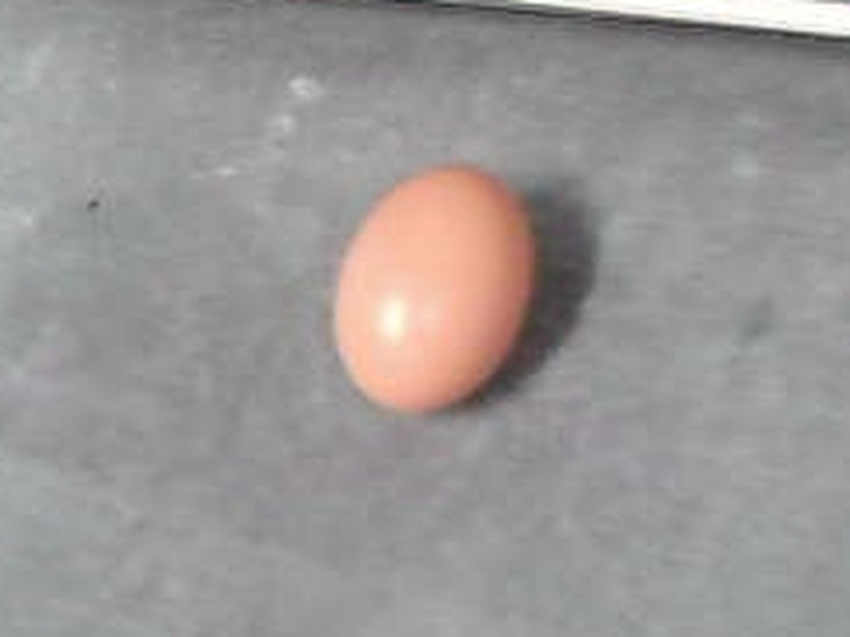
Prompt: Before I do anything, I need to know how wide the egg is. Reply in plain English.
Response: roughly 1.7 inches

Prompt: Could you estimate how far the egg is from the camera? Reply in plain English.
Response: 13.6 inches.

